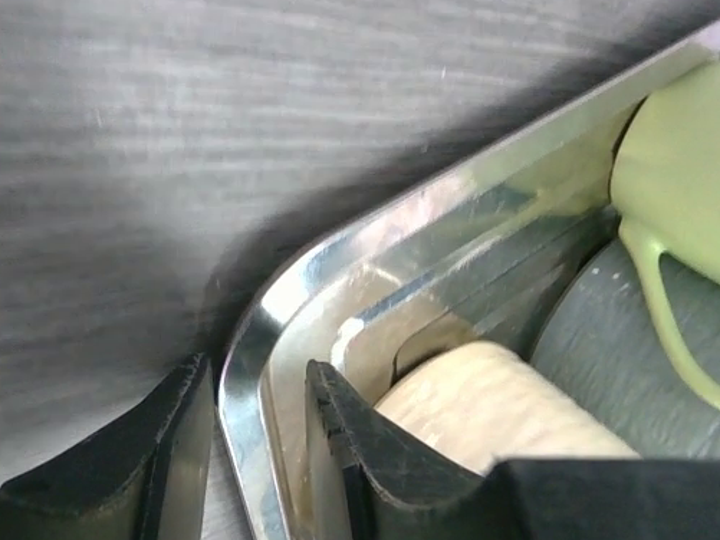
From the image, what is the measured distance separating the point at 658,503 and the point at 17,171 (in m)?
0.097

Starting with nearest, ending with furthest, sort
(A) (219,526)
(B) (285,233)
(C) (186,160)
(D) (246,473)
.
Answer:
1. (C) (186,160)
2. (B) (285,233)
3. (D) (246,473)
4. (A) (219,526)

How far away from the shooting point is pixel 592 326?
0.719 feet

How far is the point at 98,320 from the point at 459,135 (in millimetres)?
104

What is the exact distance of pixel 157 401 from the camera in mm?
105

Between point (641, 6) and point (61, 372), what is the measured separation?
0.195 m

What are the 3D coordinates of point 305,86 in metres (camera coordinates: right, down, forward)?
(-0.011, -0.037, 0.127)

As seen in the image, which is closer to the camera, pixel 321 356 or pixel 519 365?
pixel 321 356

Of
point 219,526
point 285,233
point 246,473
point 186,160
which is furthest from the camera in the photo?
point 219,526

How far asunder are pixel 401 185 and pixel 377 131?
21mm

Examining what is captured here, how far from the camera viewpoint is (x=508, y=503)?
0.121 ft

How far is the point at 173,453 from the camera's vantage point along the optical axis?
0.088m

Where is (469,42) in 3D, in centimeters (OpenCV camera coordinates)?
(2.5, -5.4, 15.5)

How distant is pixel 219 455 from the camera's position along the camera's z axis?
16.8 centimetres

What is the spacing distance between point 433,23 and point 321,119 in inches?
1.35

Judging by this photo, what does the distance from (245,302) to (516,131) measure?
0.296 feet

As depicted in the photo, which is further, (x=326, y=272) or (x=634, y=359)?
(x=634, y=359)

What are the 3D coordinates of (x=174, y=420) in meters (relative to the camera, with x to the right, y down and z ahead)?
(-0.030, 0.024, 0.097)

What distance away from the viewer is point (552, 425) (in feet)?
0.605

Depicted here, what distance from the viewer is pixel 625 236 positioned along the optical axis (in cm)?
22.7

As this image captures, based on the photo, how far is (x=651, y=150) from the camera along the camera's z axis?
21.5 cm

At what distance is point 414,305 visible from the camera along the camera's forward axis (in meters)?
0.187

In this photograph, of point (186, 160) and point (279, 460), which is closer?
point (186, 160)
